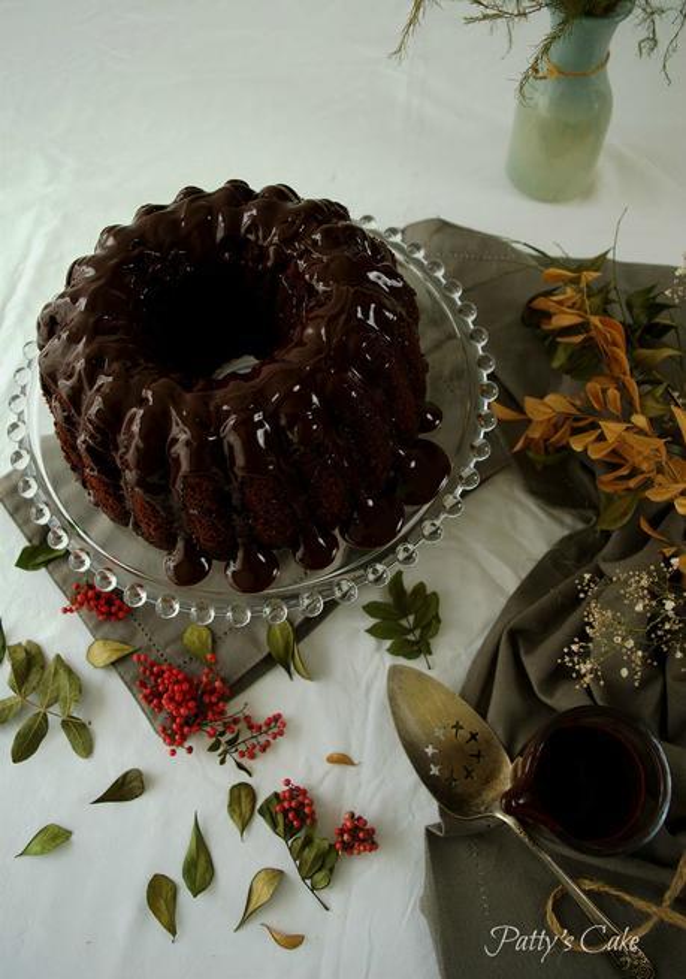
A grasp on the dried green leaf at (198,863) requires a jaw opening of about 1.7 cm.
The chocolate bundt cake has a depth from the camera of 82.1 cm.
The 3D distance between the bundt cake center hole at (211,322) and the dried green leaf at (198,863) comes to 35.3 cm.
